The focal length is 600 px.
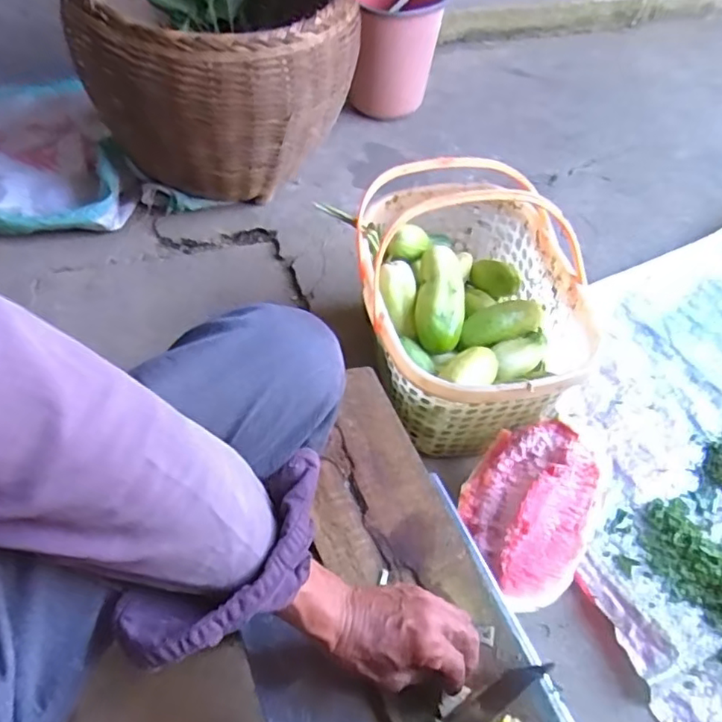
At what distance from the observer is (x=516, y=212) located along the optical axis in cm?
96.4

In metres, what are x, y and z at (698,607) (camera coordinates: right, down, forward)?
(0.456, 0.333, 0.806)

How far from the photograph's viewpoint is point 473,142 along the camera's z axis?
4.867 feet

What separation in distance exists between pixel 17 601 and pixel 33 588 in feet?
0.04

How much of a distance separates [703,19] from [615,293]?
62.17 inches

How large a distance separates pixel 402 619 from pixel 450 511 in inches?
7.02

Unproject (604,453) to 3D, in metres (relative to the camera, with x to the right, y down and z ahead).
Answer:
(0.383, 0.145, 0.937)

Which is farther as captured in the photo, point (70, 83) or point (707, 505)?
point (70, 83)

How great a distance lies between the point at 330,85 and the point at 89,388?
892 millimetres

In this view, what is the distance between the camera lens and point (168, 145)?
1.06 m

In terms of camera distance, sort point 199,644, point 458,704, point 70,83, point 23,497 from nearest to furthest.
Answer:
1. point 23,497
2. point 199,644
3. point 458,704
4. point 70,83

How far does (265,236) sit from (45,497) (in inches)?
38.19

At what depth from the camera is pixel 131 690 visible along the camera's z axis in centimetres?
72.7

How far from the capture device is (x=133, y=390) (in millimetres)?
322

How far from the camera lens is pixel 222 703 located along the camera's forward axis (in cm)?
71.6

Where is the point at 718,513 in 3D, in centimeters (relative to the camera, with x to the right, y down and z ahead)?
(54.3, 23.2, 90.6)

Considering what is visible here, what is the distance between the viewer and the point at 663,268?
1.24 metres

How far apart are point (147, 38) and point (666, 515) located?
41.49 inches

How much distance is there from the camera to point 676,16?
2081 mm

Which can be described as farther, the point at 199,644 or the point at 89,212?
the point at 89,212

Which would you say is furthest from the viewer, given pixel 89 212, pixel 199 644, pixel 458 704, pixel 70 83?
pixel 70 83

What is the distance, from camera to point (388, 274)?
0.90m

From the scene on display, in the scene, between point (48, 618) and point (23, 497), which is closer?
point (23, 497)
